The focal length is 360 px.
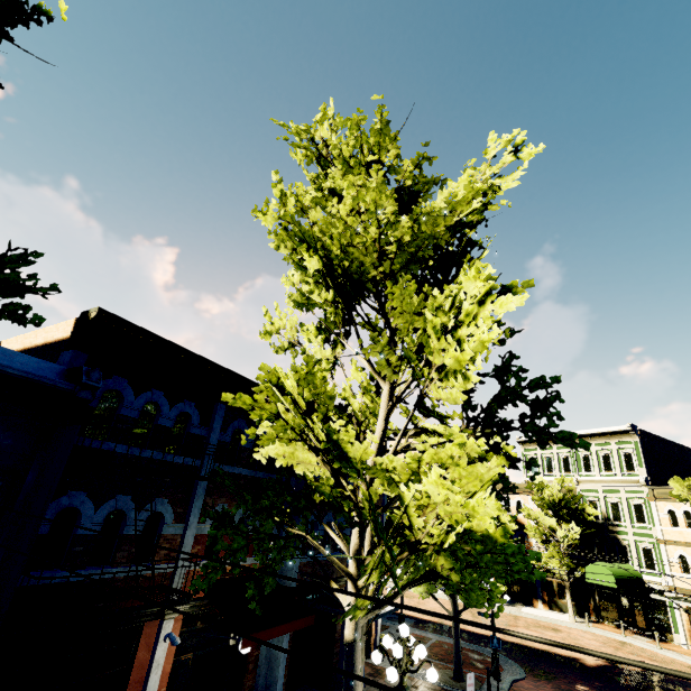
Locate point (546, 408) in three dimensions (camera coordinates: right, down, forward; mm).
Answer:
(3867, 1211, 6869)

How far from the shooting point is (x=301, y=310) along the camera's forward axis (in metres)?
11.0

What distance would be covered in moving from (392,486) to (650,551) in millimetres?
31339

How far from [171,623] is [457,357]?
30.5 feet

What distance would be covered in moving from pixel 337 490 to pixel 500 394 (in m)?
3.74

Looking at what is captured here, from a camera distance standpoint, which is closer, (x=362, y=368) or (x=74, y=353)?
(x=74, y=353)

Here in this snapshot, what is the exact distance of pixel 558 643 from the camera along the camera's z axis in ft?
6.43

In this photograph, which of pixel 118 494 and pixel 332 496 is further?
pixel 118 494

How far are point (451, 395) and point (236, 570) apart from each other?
4522 millimetres

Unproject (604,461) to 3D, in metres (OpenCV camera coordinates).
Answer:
(21.92, 9.81, 30.29)

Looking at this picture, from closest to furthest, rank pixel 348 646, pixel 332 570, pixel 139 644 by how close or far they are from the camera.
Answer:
1. pixel 348 646
2. pixel 139 644
3. pixel 332 570

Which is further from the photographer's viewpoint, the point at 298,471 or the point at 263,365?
the point at 298,471

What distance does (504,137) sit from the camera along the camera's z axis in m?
10.8

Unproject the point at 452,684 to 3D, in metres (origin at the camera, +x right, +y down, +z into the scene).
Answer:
(4.25, 13.42, 14.09)

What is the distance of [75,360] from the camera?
24.8 ft

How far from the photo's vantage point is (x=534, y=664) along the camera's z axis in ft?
58.0

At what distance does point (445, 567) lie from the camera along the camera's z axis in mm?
6825

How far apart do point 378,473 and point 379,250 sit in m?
5.32

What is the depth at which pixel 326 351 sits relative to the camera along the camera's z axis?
11.4 meters

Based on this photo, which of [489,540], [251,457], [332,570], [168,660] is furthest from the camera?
[332,570]

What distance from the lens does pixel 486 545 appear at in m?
6.64

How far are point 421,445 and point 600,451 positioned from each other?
32.5 metres

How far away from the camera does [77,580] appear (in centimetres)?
724
